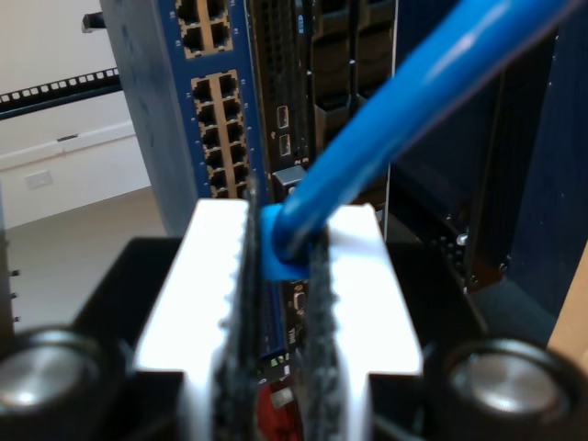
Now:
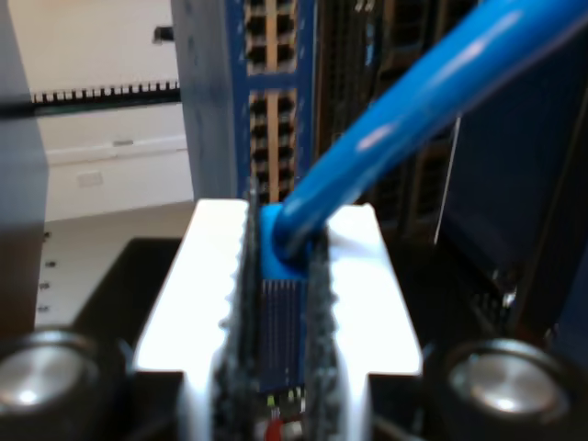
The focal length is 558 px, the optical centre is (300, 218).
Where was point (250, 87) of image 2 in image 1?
[190, 71]
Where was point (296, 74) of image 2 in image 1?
[233, 52]
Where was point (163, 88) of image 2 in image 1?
[100, 77]
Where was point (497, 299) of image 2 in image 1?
[452, 241]
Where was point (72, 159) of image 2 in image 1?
[17, 162]
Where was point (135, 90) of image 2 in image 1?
[72, 82]
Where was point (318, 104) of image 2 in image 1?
[259, 78]
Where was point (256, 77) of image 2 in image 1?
[195, 60]
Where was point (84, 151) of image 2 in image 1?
[29, 152]
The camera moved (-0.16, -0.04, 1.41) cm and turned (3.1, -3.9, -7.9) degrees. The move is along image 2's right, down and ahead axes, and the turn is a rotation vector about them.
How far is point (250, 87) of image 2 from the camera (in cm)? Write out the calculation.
Same point in image 1: (190, 71)
Lens distortion: small
With the camera's turn undone = (190, 71) rotated by (-3.1, 3.9, 7.9) degrees = (249, 93)
Disparity in y = 93 - 87 = 6 px, too small to triangulate
Estimated depth: about 28.7 cm
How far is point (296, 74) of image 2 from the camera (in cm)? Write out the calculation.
Same point in image 1: (233, 52)
Lens distortion: small
With the camera's turn undone = (233, 52) rotated by (-3.1, 3.9, 7.9) degrees = (293, 80)
Disparity in y = 80 - 74 = 6 px, too small to triangulate
Estimated depth: about 29.0 cm
